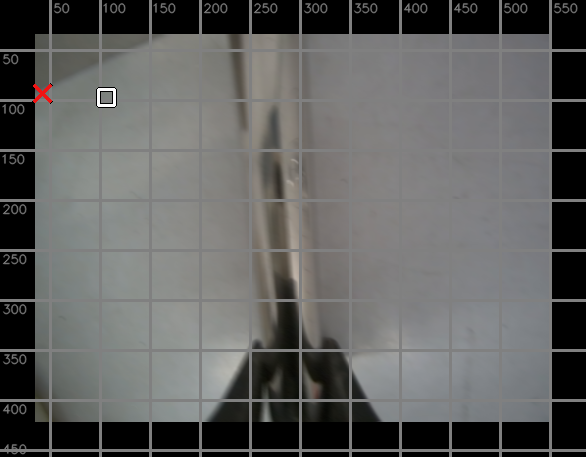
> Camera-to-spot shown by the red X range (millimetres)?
92
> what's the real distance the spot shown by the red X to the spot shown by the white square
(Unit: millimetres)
29
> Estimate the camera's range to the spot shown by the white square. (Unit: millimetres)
89
